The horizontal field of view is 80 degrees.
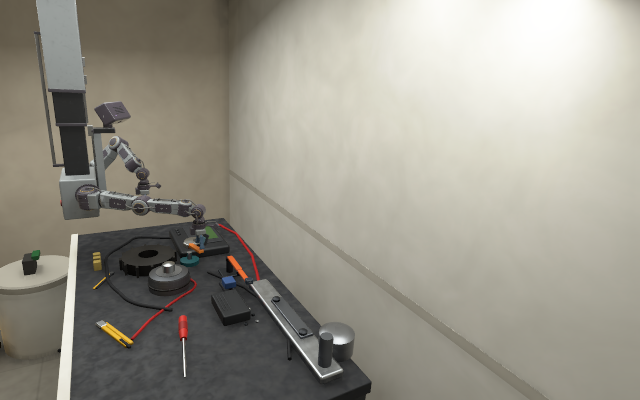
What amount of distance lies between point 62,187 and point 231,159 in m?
2.186

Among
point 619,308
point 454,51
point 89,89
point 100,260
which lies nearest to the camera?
point 619,308

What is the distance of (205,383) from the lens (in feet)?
4.261

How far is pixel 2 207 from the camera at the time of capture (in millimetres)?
3245

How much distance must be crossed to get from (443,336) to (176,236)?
1594 mm

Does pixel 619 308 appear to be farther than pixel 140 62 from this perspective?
No

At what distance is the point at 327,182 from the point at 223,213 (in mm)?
2220

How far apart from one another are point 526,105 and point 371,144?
823 mm

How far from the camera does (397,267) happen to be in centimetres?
187.0

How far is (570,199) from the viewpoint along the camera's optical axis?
3.777 ft

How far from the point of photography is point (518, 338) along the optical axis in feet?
4.408

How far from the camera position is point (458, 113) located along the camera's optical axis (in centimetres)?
147.4

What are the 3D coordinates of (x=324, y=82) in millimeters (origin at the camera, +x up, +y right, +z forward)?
(704, 27, 2288)

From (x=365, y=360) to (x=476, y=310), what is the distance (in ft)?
3.030

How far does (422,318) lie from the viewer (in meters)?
1.745

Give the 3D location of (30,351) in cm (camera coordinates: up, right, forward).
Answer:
(-98.5, -188.3, 248.5)

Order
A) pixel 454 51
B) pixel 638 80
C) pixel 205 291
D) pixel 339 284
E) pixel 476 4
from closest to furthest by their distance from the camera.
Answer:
pixel 638 80
pixel 476 4
pixel 454 51
pixel 205 291
pixel 339 284

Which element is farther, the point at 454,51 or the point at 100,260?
the point at 100,260

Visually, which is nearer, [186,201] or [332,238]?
[186,201]

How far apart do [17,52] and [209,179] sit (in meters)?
1.863

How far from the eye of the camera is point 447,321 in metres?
1.622

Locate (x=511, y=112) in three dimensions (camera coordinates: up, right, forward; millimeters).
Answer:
(295, 645, 1287)

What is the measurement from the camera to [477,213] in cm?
144.2
